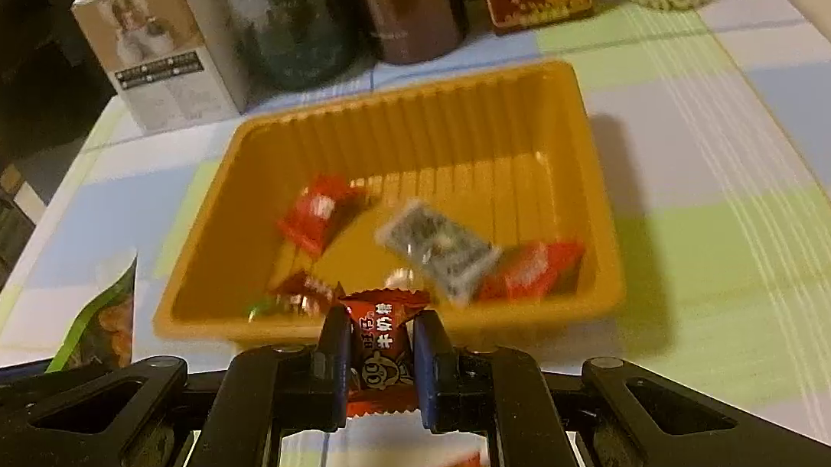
Of the red candy packet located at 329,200 and the white box located at 151,14, the smaller one in real life is the red candy packet.
To reach the orange tray located at 495,149, the red candy packet would have to move horizontally in the image, toward the right.
For the white box located at 151,14 to get to the red candy packet, it must be dragged across the image to the right.
The orange tray located at 495,149 is the target; the vertical direction the white box located at 151,14 needs to travel in the image is down.
For the red candy packet versus the white box located at 151,14 in the camera frame, the vertical direction is down.
